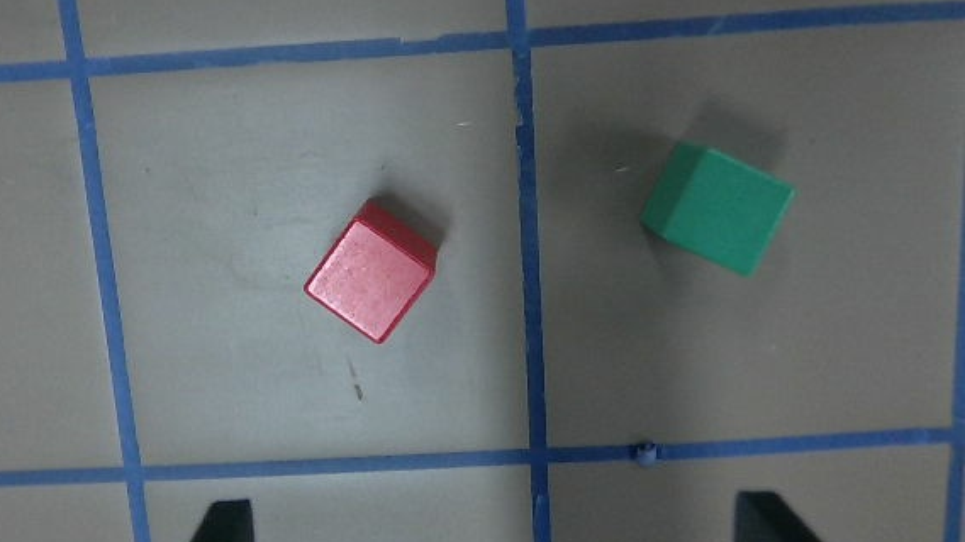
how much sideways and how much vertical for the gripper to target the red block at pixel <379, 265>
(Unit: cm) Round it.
4 cm to the left and 1 cm up.
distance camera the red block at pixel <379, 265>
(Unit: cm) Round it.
It's 39 cm away.
